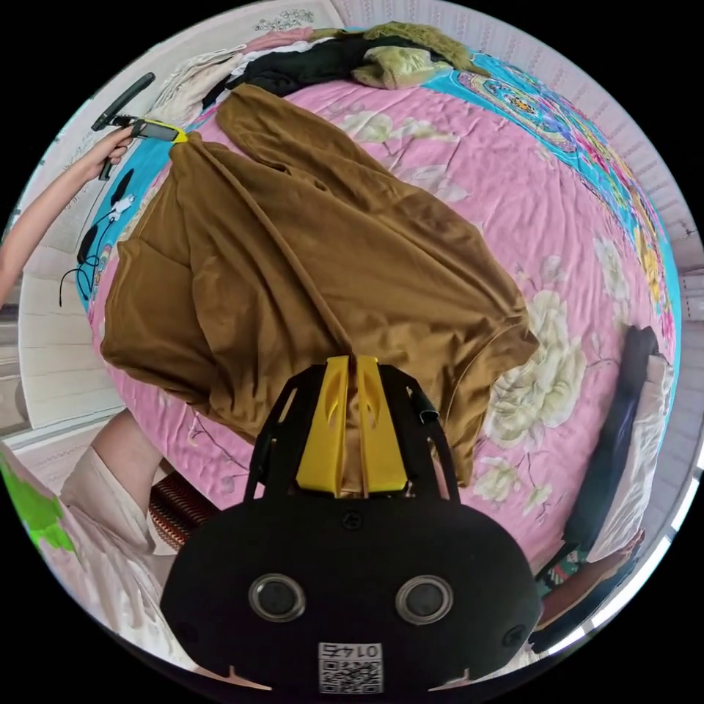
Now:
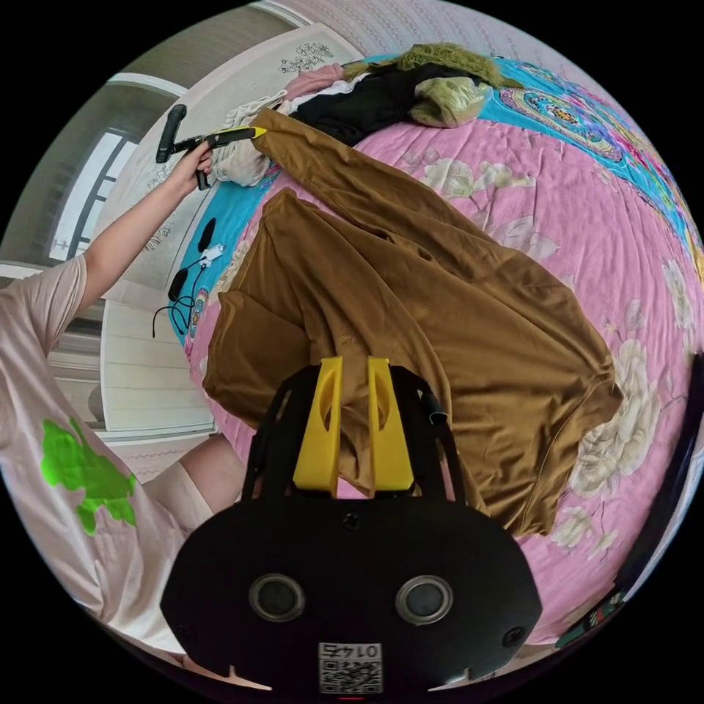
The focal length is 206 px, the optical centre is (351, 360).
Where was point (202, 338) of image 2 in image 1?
[101, 298]
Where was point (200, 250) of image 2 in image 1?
[112, 203]
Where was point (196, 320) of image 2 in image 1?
[98, 280]
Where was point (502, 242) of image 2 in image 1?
[407, 182]
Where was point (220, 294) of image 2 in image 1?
[119, 244]
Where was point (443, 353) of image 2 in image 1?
[331, 284]
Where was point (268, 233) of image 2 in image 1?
[174, 177]
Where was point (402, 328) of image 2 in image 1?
[287, 258]
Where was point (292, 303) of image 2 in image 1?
[183, 243]
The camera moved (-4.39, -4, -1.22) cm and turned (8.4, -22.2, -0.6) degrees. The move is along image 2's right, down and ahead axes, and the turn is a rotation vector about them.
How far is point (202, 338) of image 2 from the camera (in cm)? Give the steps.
Same point in image 1: (101, 298)
Lens distortion: too large to triangulate
Depth by eye ~ 49.4 cm
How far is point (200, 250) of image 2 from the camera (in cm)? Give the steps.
Same point in image 1: (112, 203)
Lens distortion: too large to triangulate
Depth by eye ~ 62.4 cm
